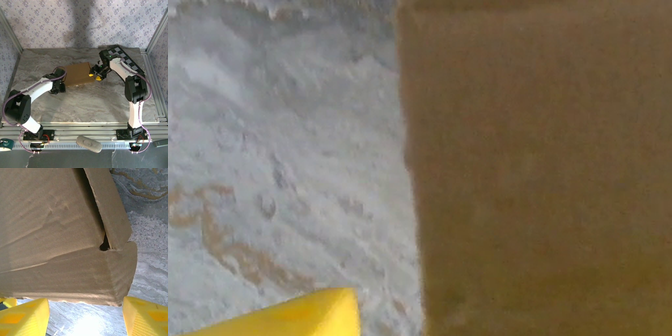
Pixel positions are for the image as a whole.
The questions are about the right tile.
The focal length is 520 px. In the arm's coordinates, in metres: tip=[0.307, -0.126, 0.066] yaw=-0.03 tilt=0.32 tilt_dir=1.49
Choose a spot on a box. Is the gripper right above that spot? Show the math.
Box: pixel (620, 68)
Going straight down, the gripper lands at: (476, 313)
Error right in the image ≈ 0.019 m
Error up in the image ≈ 0.045 m
Image right, in the arm's axes = (cos(yaw), sin(yaw)) = (cos(-0.03), sin(-0.03)) = (1.000, -0.030)
Image up, in the arm's axes = (-sin(yaw), cos(yaw)) = (0.030, 1.000)
Move = error right × image right + error up × image up = 0.019 × (1.000, -0.030) + 0.045 × (0.030, 1.000) = (0.020, 0.044) m
New position = tip + move = (0.307, -0.126) + (0.020, 0.044) = (0.327, -0.082) m
Distance to move = √(0.020² + 0.044²) = 0.048 m
Lined up (within 0.02 m)? 0.048 ≥ 0.02, so no
